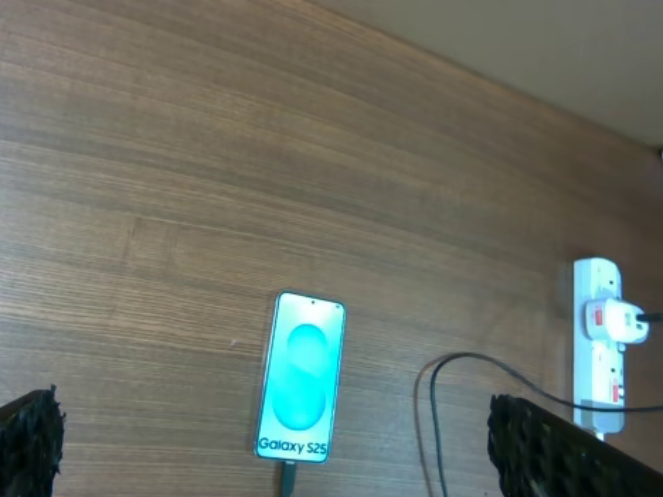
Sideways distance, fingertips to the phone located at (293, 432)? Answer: 0.3 inches to the right or so.
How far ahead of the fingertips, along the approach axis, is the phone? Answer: Something like 8.8 inches.
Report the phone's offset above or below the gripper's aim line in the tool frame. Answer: Approximately 9.7 inches down.
